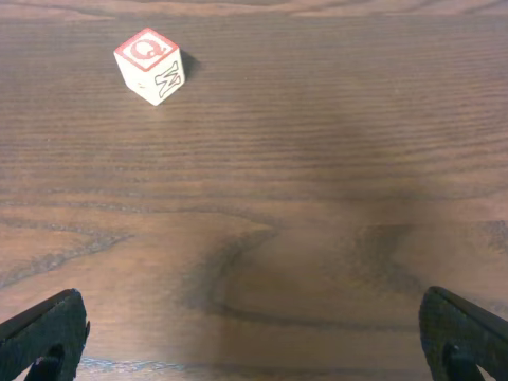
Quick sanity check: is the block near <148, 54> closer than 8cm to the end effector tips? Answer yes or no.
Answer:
no
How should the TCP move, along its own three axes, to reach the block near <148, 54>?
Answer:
left 6.2cm, up 5.9cm and forward 15.5cm
